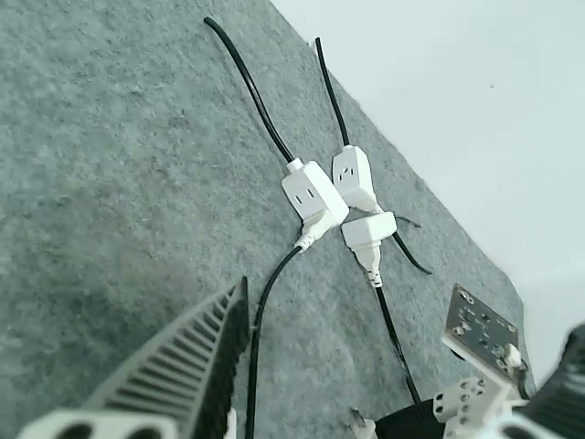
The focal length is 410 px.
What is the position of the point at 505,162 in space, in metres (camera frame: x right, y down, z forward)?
(0.276, -0.075, 0.533)

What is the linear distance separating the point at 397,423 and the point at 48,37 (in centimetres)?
30.4

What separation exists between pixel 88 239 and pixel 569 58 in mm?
478

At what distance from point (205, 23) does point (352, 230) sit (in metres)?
0.196

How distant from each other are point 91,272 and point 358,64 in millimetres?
368

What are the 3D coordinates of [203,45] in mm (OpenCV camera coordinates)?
(-62, -125, 295)

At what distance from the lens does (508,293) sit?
0.707 metres

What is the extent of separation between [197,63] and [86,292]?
0.584 ft

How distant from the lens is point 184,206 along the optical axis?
8.99 inches

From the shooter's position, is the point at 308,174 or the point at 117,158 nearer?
the point at 117,158

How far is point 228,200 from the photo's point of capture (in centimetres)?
25.8

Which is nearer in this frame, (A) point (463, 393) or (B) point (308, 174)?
(A) point (463, 393)

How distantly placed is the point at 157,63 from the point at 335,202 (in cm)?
15.0

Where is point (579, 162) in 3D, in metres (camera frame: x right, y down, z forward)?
(0.364, -0.073, 0.521)

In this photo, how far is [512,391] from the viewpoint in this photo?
188 millimetres

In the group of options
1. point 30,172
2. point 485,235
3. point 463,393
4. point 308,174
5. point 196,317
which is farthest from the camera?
point 485,235

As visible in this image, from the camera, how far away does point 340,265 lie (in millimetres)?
333

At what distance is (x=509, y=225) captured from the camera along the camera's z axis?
622 mm

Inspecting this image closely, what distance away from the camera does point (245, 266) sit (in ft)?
0.816

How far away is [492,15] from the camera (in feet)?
1.313

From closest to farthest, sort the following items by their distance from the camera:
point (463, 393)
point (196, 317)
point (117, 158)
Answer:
point (196, 317) → point (117, 158) → point (463, 393)

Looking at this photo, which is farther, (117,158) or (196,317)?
(117,158)

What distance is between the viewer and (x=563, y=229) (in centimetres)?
61.8
